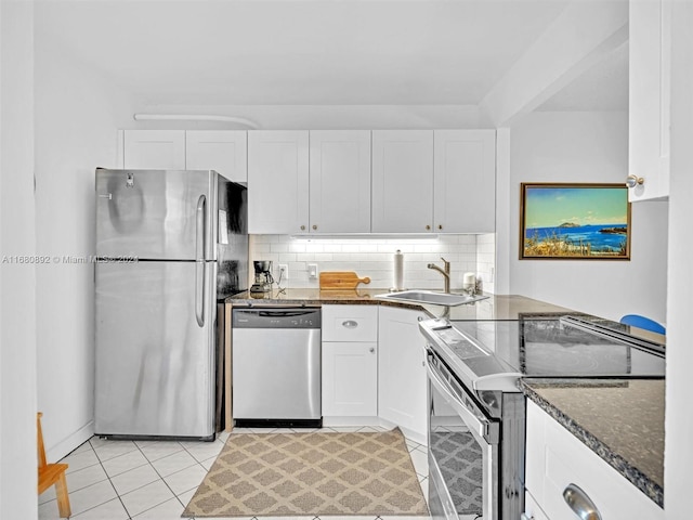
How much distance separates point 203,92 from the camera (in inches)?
138

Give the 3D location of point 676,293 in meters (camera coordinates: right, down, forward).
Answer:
(0.44, 0.04, 0.59)

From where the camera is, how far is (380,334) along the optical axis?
10.4 feet

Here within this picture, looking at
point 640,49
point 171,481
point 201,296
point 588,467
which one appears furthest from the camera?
point 201,296

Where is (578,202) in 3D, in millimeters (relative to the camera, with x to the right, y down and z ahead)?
(1980, -494, 3830)

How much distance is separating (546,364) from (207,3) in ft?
7.42

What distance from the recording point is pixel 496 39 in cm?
263

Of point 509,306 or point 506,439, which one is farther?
point 509,306

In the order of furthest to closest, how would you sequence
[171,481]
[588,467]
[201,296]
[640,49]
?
[201,296]
[171,481]
[640,49]
[588,467]

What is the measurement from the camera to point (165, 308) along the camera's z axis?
2.91m

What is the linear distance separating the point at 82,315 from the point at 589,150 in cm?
413

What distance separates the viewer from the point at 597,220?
383 cm

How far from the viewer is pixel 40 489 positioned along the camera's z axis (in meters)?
1.99

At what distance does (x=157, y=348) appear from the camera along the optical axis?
9.58 ft

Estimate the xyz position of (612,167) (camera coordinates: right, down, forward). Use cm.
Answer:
(226, -79, 383)

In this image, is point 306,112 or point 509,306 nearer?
point 509,306

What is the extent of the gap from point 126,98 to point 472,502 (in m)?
3.64

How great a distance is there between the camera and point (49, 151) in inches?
103

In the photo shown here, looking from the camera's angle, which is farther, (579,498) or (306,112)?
(306,112)

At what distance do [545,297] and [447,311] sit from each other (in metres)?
1.69

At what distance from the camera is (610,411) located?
93 cm

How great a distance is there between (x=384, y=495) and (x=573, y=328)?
1269 millimetres

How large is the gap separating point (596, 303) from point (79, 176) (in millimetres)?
4068
